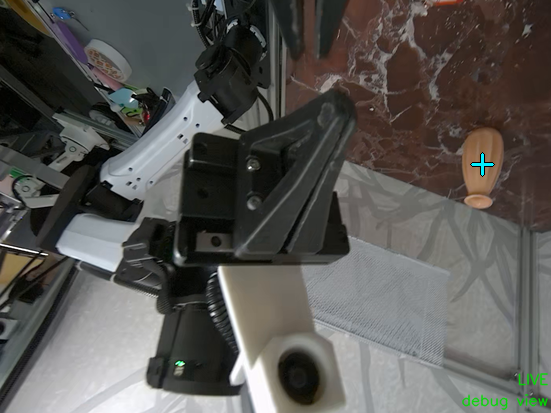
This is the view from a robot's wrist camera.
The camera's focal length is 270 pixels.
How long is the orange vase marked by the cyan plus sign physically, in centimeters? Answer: close to 13.2 centimetres
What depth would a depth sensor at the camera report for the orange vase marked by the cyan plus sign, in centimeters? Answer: 43.2 centimetres, roughly.
